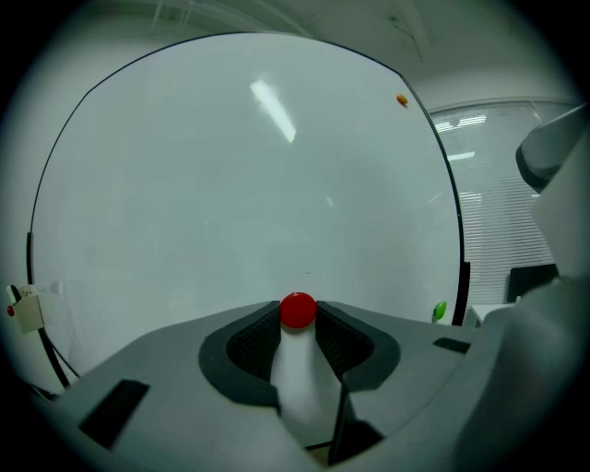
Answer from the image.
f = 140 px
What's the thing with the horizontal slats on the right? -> It's a set of window blinds.
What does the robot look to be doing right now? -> It looks to be holding a red-ended object up to a whiteboard, maybe to write or place something on it.
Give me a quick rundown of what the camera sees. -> A gripper is holding a red-ended object in front of a large whiteboard. The board has no obvious writing, with an orange item near its upper right and a green one near its lower right. There's a window with blinds on the right side of the room.
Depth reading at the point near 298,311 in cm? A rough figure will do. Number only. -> 10
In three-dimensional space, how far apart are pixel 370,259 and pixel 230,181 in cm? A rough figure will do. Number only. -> 15
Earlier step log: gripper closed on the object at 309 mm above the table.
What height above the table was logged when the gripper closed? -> The log has it at 309 mm above the table.
